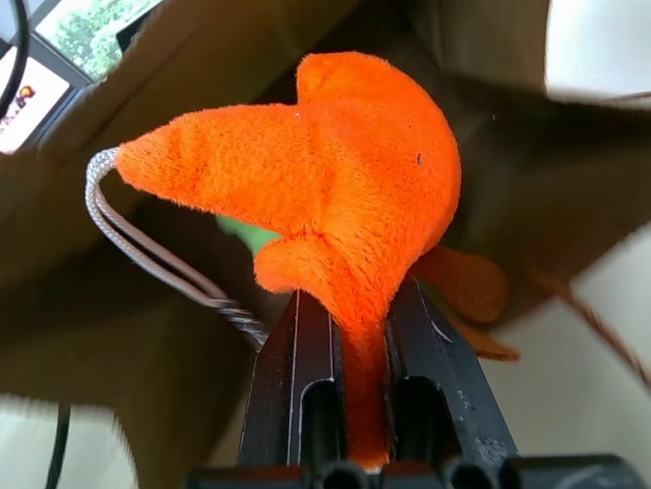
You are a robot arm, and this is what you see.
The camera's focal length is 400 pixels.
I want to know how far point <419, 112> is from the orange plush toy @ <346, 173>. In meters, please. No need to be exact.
0.04 m
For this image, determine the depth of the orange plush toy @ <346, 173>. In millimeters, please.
85 mm
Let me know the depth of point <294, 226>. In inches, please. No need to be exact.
3 in
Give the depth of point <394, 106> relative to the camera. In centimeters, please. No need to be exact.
10 cm
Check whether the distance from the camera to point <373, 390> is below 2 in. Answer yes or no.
no
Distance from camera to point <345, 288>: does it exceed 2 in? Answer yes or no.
yes
